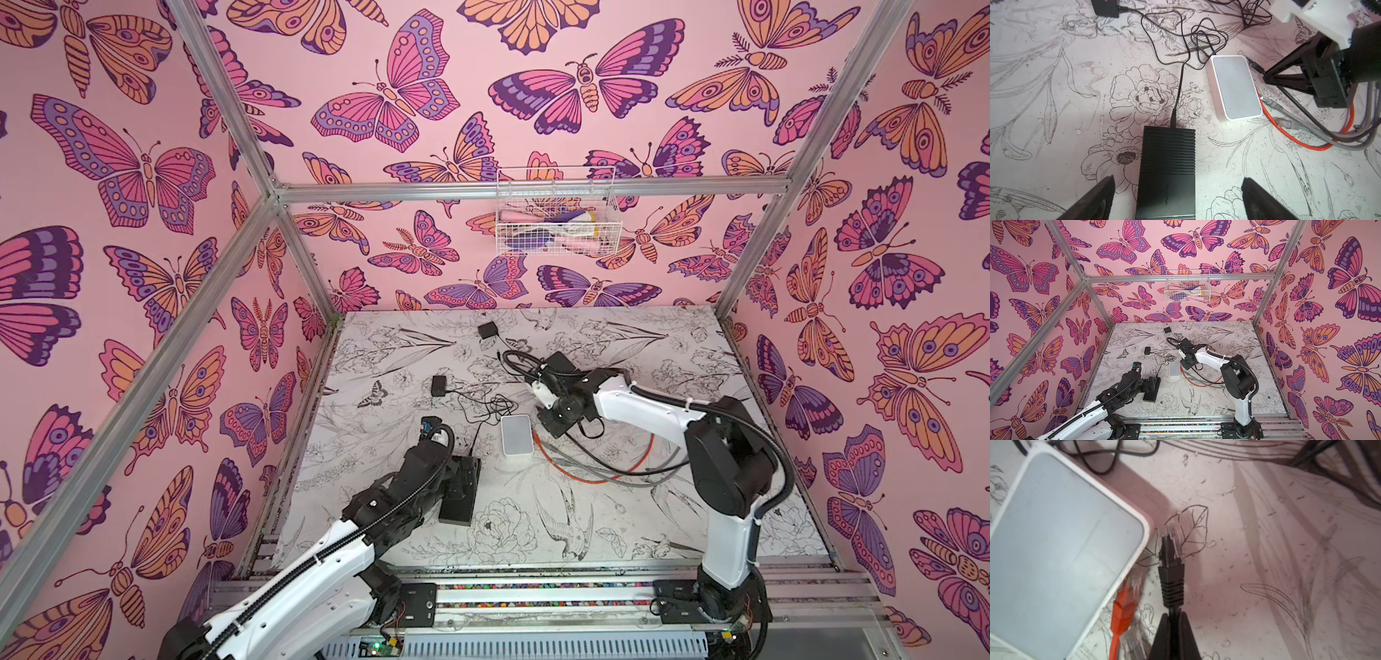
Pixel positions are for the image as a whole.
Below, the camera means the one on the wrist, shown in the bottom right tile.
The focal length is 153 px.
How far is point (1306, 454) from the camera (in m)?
0.094
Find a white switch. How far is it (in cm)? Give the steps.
Pixel: (1053, 556)
Endpoints: (997, 641), (1099, 479)
Span in pixels = √((1099 - 997)² + (641 - 479)²) = 191 px
Real span ≈ 10.4 cm
Depth = focal length × real span / span in pixels = 153 × 10.4 / 191 = 8.3 cm
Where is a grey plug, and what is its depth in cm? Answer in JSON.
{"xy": [1134, 649], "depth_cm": 10.8}
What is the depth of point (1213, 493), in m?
0.097
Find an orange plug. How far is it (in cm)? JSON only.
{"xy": [1125, 609], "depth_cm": 9.5}
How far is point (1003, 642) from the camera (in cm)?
8.7
